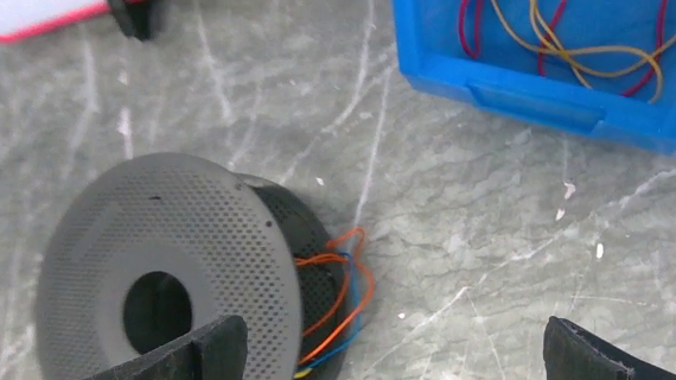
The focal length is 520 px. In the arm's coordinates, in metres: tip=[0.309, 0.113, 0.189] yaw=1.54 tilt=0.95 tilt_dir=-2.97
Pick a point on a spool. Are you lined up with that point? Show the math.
Spool: pixel (179, 241)
Spot straight below the gripper: (486, 310)
Offset right in the image ≈ -0.171 m
Offset up in the image ≈ 0.042 m
Image right, in the arm's axes = (cos(yaw), sin(yaw)) = (cos(1.54), sin(1.54)) = (0.031, 1.000)
Image up, in the arm's axes = (-sin(yaw), cos(yaw)) = (-1.000, 0.031)
Move = offset right * image right + offset up * image up = -0.171 * (0.031, 1.000) + 0.042 * (-1.000, 0.031) = (-0.047, -0.170) m
Target = tip + move = (0.309, 0.113) + (-0.047, -0.170) = (0.262, -0.057) m
Length of the move = sqrt((-0.047)^2 + (-0.170)^2) = 0.176 m
Lined up (within 0.02 m)? 0.176 >= 0.02, so no
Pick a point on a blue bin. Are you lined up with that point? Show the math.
Blue bin: pixel (497, 83)
Spot straight below the gripper: (486, 310)
Offset right in the image ≈ 0.016 m
Offset up in the image ≈ 0.120 m
Image right, in the arm's axes = (cos(yaw), sin(yaw)) = (cos(1.54), sin(1.54)) = (0.031, 1.000)
Image up, in the arm's axes = (-sin(yaw), cos(yaw)) = (-1.000, 0.031)
Move = offset right * image right + offset up * image up = 0.016 * (0.031, 1.000) + 0.120 * (-1.000, 0.031) = (-0.120, 0.020) m
Target = tip + move = (0.309, 0.113) + (-0.120, 0.020) = (0.189, 0.133) m
Length of the move = sqrt((-0.120)^2 + 0.020^2) = 0.122 m
Lined up (within 0.02 m)? 0.122 >= 0.02, so no
